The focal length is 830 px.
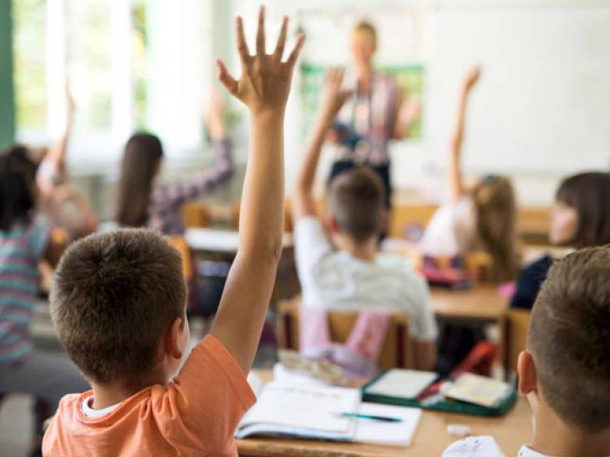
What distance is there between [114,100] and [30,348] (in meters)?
4.69

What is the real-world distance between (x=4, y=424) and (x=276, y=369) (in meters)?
2.26

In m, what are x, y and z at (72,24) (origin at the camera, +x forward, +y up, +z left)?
(6.74, 1.66, 1.89)

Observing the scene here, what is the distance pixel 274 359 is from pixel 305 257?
229 cm

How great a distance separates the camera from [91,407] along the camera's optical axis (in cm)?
142

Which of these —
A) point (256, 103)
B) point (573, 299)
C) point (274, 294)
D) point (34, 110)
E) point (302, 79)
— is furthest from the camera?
point (302, 79)

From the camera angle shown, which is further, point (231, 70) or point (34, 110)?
point (231, 70)

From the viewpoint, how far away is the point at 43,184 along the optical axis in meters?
4.41

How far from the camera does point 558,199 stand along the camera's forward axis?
2.97 m

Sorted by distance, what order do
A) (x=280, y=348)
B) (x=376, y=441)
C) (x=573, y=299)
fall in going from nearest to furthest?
(x=573, y=299), (x=376, y=441), (x=280, y=348)

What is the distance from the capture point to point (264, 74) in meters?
1.43

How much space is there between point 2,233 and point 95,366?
202 cm

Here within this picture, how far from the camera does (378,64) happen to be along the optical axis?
23.6ft

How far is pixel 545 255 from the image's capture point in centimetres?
310

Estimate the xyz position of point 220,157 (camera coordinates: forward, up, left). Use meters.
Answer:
(4.44, 0.38, 0.45)

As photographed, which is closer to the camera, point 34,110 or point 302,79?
point 34,110

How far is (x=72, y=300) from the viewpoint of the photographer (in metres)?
1.34

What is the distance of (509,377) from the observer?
309cm

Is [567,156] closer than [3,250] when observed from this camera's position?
No

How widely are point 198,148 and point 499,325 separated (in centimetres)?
556

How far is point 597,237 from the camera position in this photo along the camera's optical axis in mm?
2826

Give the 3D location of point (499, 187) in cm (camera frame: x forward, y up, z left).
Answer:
(400, 20, -93)

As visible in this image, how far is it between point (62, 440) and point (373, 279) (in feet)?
5.06
